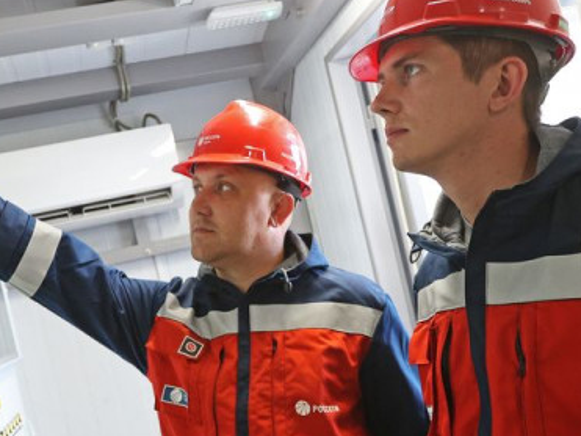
How far apart are the wall-mounted air conditioner at (90,178) and the red hard hat at (469,2) in real space, point to point? Give it in metres.
2.07
For a 0.08 m opening, is the grey reflective stripe at (277,317) narrow enough? Yes or no?
yes
Give me the longest visible dimension of the grey reflective stripe at (277,317). Give it in metres.
0.41
